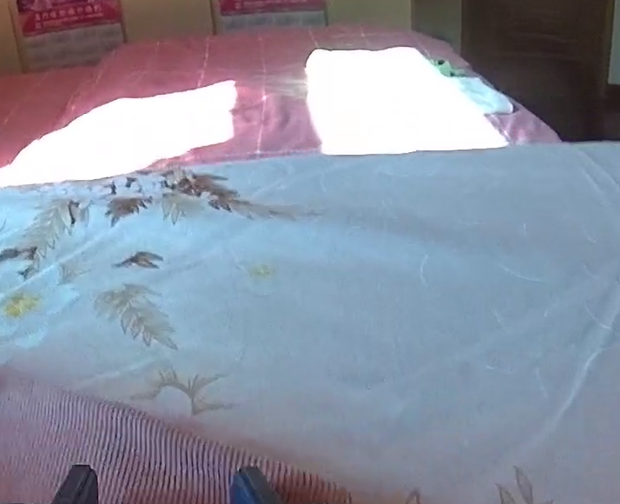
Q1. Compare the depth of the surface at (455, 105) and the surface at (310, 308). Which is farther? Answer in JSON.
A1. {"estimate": "surface at (455, 105)"}

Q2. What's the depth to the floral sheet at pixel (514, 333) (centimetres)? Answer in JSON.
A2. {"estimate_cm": 26}

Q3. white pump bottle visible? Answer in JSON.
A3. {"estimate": false}

